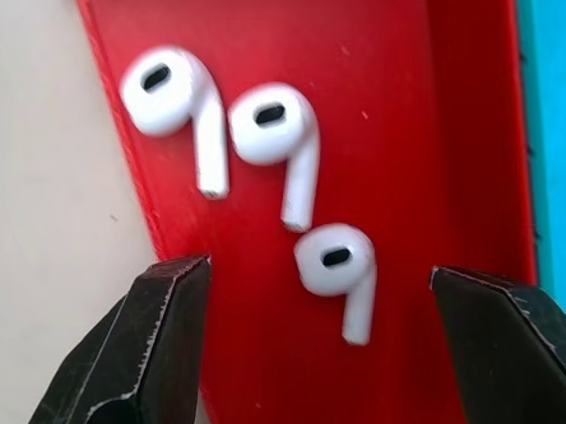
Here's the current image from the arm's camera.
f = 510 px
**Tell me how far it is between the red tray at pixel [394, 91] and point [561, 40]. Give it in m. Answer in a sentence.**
The direct distance between the red tray at pixel [394, 91] and point [561, 40] works out to 0.038 m.

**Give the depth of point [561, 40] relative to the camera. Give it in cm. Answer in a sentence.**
The distance between the lens and point [561, 40] is 10.9 cm.

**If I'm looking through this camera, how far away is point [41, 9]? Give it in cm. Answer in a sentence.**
Measured from the camera, point [41, 9] is 9.9 cm away.

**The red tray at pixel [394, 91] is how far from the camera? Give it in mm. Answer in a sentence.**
The range from the camera to the red tray at pixel [394, 91] is 110 mm.

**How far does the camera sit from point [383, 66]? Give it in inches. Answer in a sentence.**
The range from the camera to point [383, 66] is 4.3 in.

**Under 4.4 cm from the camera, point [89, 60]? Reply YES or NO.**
NO.

